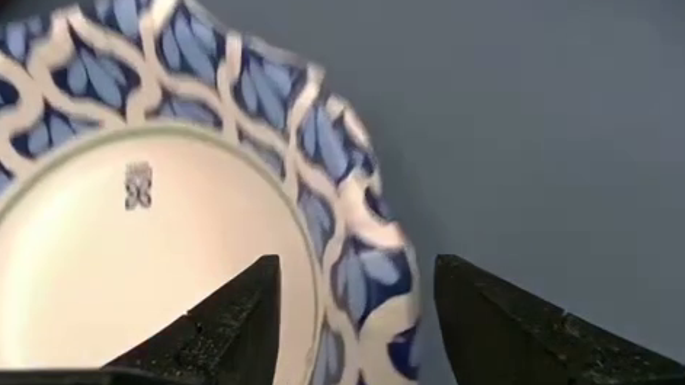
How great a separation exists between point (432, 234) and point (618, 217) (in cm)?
6.9

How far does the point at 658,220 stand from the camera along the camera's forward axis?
0.592ft

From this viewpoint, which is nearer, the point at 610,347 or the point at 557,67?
the point at 610,347

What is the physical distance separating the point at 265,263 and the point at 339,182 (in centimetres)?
3.4

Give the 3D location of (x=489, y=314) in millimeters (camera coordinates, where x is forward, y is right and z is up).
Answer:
(81, 25, -21)

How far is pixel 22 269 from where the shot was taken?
168 millimetres

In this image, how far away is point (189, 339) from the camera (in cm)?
6.5

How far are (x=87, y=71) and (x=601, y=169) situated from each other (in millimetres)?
192

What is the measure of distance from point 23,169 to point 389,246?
0.464 feet

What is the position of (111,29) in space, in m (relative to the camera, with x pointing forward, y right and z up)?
(0.145, -0.074, 0.052)

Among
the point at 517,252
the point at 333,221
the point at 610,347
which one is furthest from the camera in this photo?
the point at 517,252

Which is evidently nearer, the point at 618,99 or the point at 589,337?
the point at 589,337

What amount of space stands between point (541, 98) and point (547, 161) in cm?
2.8

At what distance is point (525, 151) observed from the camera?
19.2 cm

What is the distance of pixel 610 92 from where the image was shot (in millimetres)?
195

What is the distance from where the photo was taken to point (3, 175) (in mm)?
164

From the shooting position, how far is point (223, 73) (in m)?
0.144

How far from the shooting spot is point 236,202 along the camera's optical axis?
17.0 centimetres

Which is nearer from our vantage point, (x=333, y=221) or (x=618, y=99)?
(x=333, y=221)

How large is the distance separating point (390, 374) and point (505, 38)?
155 millimetres

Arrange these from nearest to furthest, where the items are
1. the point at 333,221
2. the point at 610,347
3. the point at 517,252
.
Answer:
1. the point at 610,347
2. the point at 333,221
3. the point at 517,252

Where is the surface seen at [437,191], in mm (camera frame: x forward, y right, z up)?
(190, 37, 1)

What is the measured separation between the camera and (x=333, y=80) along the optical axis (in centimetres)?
20.7
